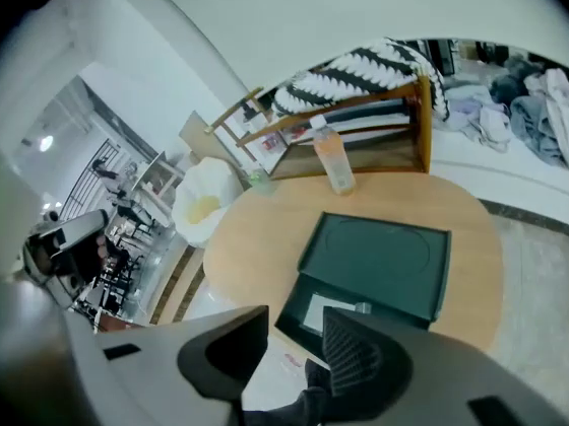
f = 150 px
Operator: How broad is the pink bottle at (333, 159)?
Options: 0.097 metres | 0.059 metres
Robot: 0.059 metres
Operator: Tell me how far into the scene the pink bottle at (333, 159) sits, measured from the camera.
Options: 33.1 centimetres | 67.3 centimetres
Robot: 33.1 centimetres
